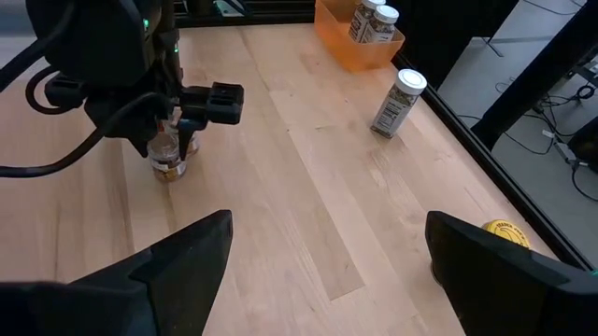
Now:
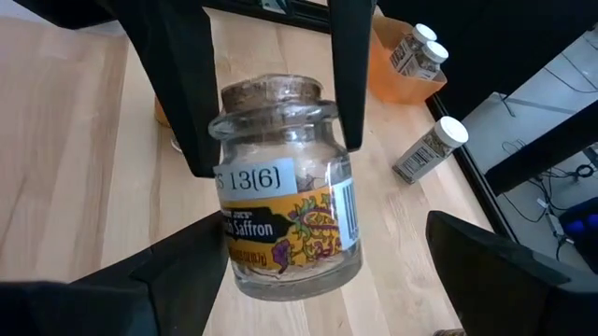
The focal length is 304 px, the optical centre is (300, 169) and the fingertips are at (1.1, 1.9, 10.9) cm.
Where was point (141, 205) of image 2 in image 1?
[157, 211]
